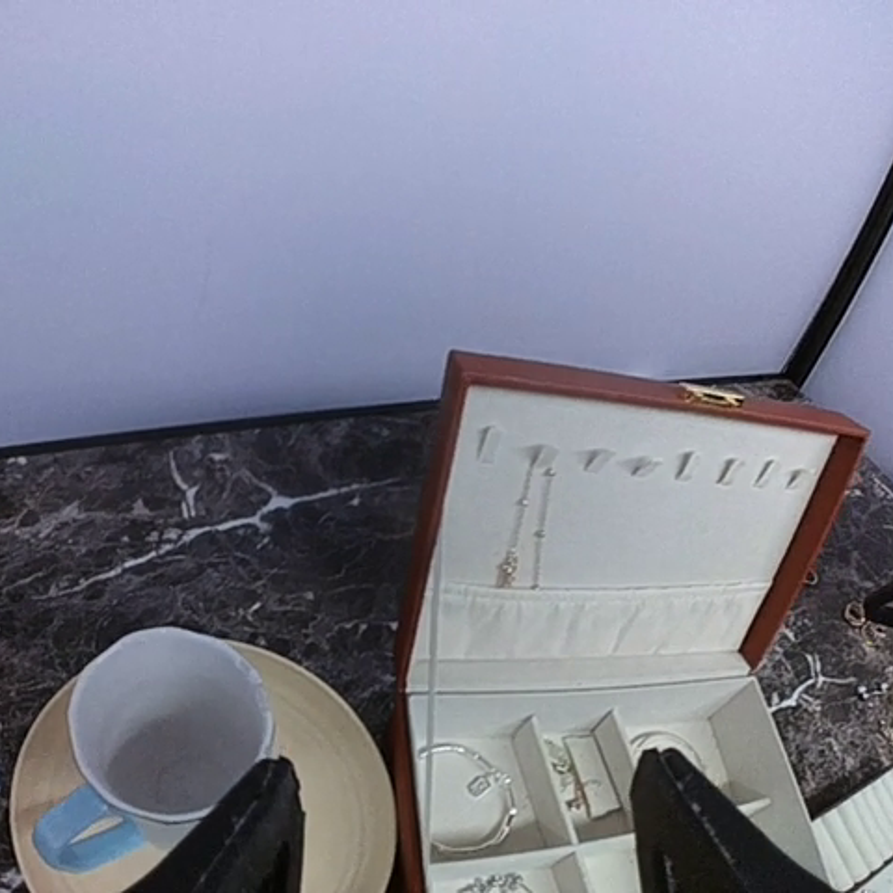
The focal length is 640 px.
Is the box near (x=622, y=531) positioned to the left or right of the gripper in this frame? right
how far r the fingers from the pale blue mug
(in millimetres) Roughly is fine. 227 millimeters
teleop check: sideways distance from claw to the cream saucer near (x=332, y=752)? (in millimetres) Roughly is fine. 70 millimeters left
How much approach distance remains between the fingertips and the cream saucer? (in millimetres) Roughly is fine. 158 millimeters
Looking at this photo, what's the depth of the box? (in millimetres) Roughly is fine. 312 millimeters
